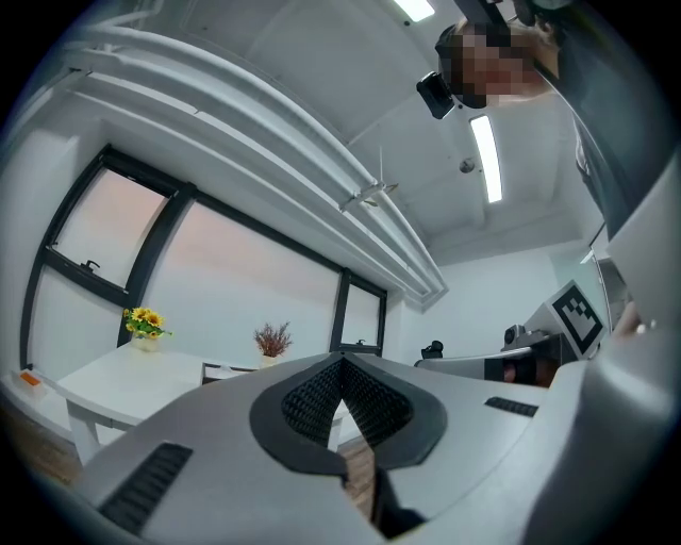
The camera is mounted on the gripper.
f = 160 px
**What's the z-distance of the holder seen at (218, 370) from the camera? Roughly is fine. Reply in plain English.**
Relative to the camera, the holder seen at (218, 370) sits at a depth of 358 millimetres.

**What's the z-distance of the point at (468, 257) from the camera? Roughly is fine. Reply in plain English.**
Relative to the camera, the point at (468, 257) sits at a depth of 2528 millimetres.

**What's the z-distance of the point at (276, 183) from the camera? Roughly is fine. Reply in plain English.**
Relative to the camera, the point at (276, 183) sits at a depth of 1095 millimetres.

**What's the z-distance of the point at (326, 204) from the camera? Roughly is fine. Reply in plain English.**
Relative to the camera, the point at (326, 204) sits at a depth of 1309 millimetres.

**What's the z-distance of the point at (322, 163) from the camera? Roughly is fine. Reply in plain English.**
Relative to the camera, the point at (322, 163) sits at a depth of 969 millimetres.

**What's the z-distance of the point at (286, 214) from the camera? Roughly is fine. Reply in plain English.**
Relative to the camera, the point at (286, 214) sits at a depth of 1136 millimetres.

